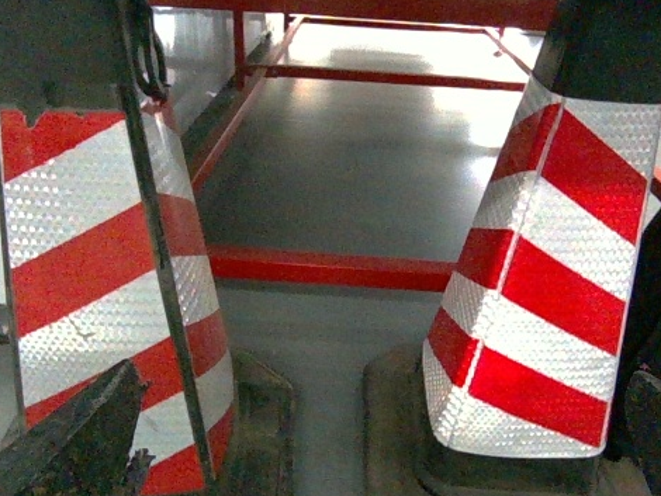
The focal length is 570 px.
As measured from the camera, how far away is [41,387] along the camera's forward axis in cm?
53.5

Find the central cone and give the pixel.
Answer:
(540, 288)

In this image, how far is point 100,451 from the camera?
0.075 m

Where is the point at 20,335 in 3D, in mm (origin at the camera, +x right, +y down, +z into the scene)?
(-281, 79, 511)

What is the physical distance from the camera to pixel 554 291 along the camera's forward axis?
0.581m

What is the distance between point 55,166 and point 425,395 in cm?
50.9

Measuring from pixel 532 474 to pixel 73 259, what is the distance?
578mm

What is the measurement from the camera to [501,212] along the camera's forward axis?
0.588m

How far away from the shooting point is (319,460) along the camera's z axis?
30.45 inches

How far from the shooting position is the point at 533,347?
23.94 inches

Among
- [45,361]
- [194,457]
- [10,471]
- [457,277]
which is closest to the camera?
[10,471]

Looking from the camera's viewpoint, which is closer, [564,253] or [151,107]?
[151,107]

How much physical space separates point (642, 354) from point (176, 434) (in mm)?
566

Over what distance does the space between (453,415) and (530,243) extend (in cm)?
23.1

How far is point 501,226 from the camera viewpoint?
0.582m

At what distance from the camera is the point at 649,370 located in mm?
693

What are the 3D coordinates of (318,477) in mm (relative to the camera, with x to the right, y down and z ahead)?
(-18, 308, 751)

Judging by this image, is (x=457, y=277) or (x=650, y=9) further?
(x=457, y=277)
